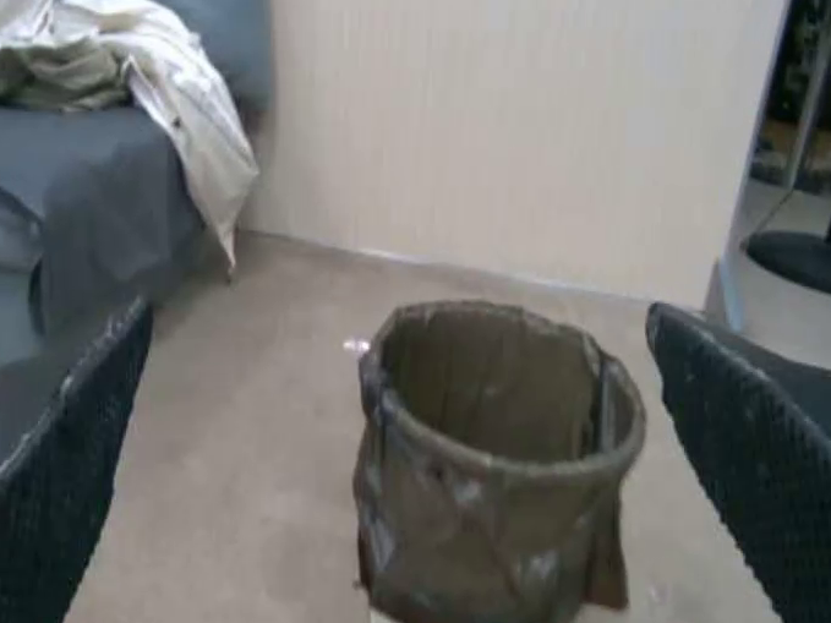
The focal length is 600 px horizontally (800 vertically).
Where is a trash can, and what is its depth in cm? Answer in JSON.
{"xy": [492, 496], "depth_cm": 44.8}
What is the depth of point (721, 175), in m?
1.332
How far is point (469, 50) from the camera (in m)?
1.347
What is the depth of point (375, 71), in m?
1.394
